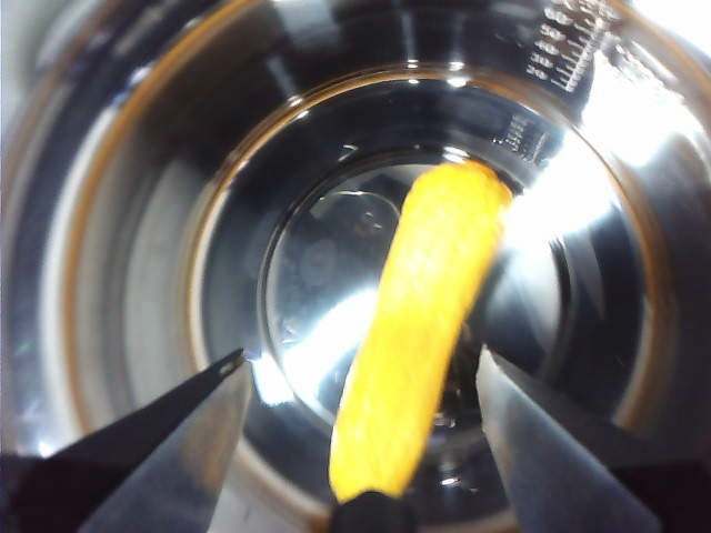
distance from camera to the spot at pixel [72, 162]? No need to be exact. That's 17cm.
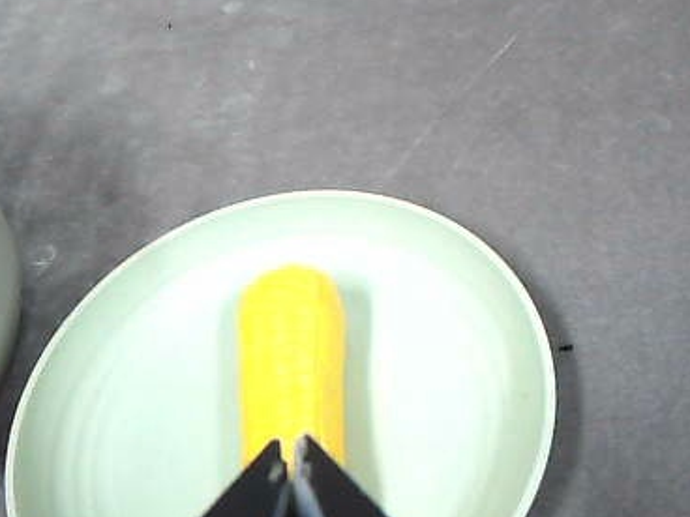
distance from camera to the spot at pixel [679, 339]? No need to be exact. That's 31cm.
